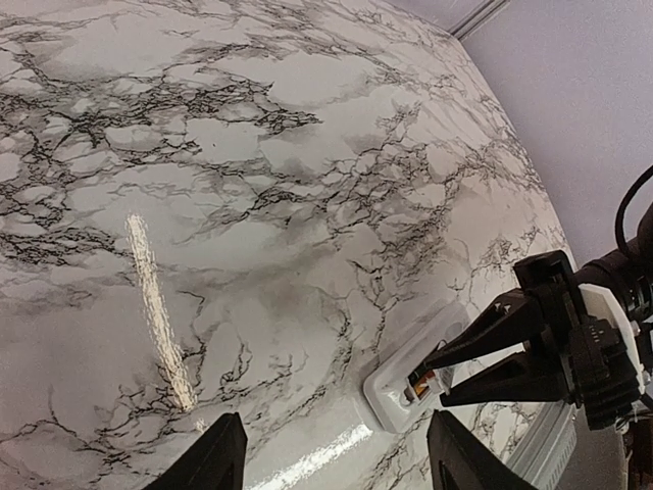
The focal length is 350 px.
Prompt: Determine whether the spot at 350,423 is located at a distance greater than 0.4m from the camera.
Response: no

Prompt: Determine whether the spot at 521,376 is located at a distance greater than 0.1m from the camera.
Response: yes

Prompt: Determine whether the spot at 586,22 is located at a distance greater than 0.3m from the camera.
Response: yes

Prompt: Determine whether the spot at 437,387 is located at a distance greater than 0.1m from the camera.
Response: yes

Prompt: Determine whether the spot at 166,242 is located at a distance greater than 0.085m from the camera.
Response: yes

Prompt: Determine whether the spot at 436,339 is located at a distance greater than 0.16m from the camera.
Response: yes

